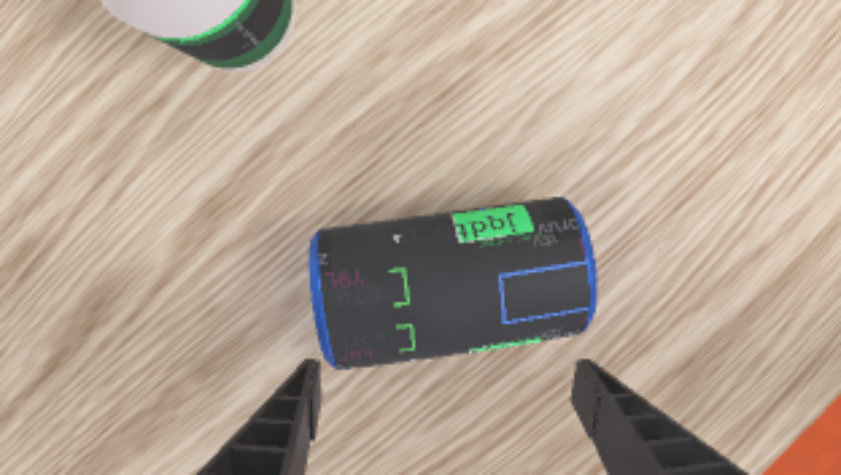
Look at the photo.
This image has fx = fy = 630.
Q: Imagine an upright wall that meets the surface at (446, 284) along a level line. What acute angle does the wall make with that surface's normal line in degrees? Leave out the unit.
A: 12
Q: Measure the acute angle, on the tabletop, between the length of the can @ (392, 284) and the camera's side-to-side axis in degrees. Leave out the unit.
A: 7
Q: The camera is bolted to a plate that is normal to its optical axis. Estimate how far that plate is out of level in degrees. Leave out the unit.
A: 8
